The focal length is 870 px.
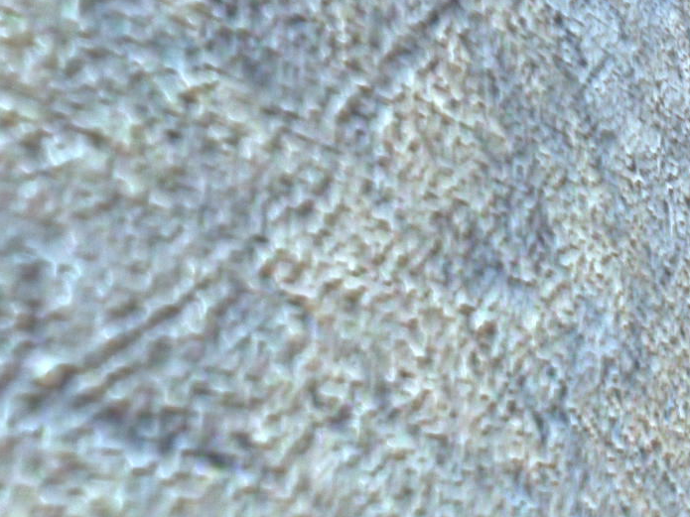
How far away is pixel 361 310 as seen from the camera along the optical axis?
1.01 ft

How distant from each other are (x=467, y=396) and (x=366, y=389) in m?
0.05

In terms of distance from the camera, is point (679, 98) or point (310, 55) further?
point (679, 98)

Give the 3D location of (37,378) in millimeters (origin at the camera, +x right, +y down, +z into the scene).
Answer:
(-81, 31, 227)

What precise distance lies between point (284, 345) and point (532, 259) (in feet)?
0.47

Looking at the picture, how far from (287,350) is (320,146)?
78 mm

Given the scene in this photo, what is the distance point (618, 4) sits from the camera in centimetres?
49

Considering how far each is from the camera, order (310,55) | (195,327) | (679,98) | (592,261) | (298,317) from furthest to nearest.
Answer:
(679,98)
(592,261)
(310,55)
(298,317)
(195,327)

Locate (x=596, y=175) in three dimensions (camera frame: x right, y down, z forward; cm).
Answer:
(12, -4, 43)

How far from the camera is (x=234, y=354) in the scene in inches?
10.6

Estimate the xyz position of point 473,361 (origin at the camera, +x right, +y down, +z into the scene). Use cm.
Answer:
(5, 4, 34)

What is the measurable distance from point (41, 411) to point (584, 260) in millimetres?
264

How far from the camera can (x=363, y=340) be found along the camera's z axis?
30 cm

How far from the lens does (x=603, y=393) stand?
15.3 inches

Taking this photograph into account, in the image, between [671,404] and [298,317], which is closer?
[298,317]

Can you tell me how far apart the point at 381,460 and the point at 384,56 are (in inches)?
6.3

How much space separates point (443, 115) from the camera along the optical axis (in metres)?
0.37

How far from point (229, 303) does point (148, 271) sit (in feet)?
0.09

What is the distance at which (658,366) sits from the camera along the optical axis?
0.42 m

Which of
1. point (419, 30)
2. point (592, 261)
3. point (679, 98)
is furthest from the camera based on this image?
point (679, 98)

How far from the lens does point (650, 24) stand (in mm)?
509

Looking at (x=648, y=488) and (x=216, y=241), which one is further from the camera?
(x=648, y=488)

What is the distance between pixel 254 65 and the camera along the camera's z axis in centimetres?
31
